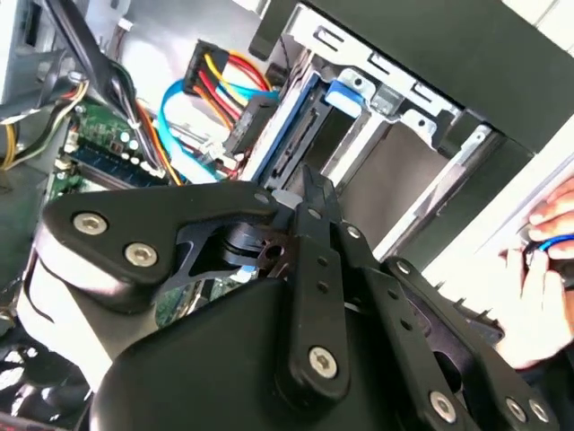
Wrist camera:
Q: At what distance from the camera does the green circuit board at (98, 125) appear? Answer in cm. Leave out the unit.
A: 31.1
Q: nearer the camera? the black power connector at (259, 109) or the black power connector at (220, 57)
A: black power connector at (259, 109)
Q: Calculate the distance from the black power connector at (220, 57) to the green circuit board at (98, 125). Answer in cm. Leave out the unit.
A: 20.5
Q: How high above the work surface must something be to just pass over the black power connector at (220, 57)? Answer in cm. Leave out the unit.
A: 15.5
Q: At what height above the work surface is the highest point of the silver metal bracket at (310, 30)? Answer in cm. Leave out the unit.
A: 17.0
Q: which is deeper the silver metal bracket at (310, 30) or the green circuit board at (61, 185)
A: green circuit board
